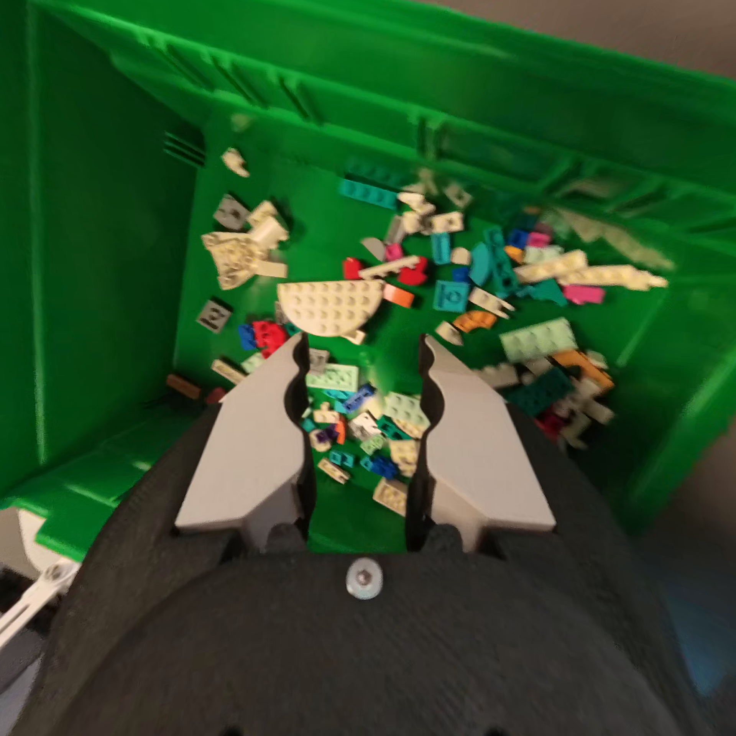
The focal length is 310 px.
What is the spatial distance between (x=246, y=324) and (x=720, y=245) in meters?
0.221

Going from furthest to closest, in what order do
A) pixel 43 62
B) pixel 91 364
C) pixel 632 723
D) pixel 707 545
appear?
pixel 707 545 > pixel 91 364 > pixel 43 62 > pixel 632 723

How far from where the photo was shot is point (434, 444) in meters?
0.079

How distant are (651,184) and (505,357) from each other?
10.1cm

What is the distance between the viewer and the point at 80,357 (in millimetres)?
159

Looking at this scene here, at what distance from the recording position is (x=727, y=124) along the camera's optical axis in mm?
62

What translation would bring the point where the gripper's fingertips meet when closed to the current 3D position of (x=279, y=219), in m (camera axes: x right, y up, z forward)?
(-0.049, 0.066, 0.017)

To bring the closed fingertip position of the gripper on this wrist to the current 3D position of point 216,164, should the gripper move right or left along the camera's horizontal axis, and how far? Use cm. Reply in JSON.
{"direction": "left", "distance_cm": 8.7}

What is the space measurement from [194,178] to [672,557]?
1.218ft

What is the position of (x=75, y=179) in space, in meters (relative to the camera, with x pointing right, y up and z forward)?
(-0.123, 0.079, 0.130)

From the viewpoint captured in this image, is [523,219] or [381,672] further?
[523,219]

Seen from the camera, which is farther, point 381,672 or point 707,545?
point 707,545

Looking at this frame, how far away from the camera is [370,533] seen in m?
0.187

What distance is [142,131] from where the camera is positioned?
0.476ft

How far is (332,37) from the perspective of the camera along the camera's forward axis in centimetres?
7.5

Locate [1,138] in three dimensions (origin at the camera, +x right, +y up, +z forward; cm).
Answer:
(-12.8, 8.0, 10.7)

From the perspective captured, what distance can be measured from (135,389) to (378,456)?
161mm

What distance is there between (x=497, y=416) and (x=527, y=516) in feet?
0.099

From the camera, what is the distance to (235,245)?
0.601 ft

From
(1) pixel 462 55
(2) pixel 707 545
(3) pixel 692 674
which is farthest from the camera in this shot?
(3) pixel 692 674

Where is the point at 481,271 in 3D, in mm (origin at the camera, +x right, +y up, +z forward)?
(60, 51, 163)

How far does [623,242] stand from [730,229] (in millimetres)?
35

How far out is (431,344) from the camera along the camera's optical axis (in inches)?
4.89

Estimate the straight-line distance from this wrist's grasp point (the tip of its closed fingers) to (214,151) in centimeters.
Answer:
14.0

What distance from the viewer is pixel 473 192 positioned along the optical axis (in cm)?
13.0

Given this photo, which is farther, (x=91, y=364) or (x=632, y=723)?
(x=91, y=364)

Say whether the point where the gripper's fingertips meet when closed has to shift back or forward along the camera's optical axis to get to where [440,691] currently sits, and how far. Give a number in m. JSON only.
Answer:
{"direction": "back", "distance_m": 0.113}
